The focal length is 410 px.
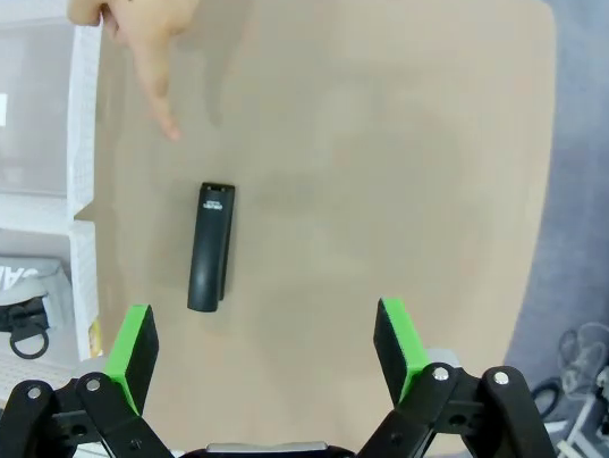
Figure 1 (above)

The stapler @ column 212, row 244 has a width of 3.1cm.
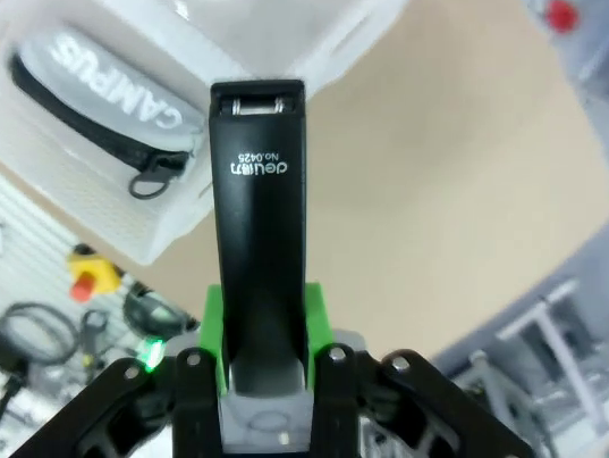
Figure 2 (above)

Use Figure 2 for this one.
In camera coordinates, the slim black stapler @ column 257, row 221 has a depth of 11.6cm.
